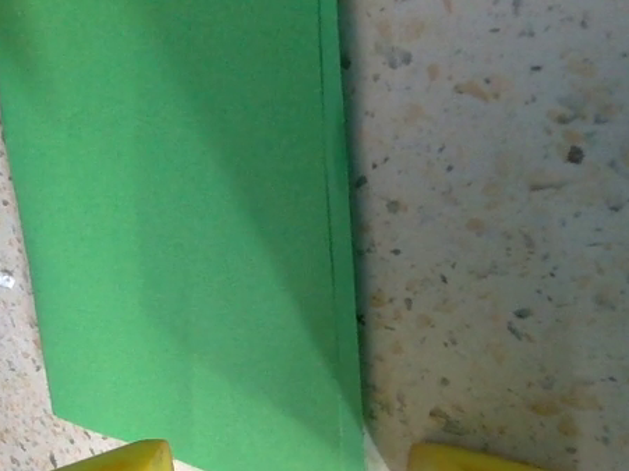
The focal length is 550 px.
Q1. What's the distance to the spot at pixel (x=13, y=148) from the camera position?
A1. approximately 5.5 inches

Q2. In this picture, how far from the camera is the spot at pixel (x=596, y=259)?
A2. approximately 2.8 inches

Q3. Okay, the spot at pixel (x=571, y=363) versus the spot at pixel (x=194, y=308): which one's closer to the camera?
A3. the spot at pixel (x=571, y=363)

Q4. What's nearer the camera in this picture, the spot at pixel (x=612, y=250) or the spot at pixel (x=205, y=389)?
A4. the spot at pixel (x=612, y=250)

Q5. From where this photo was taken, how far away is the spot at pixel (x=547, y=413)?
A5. approximately 3.1 inches

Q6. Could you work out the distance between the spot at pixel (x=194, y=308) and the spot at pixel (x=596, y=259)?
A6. approximately 2.9 inches

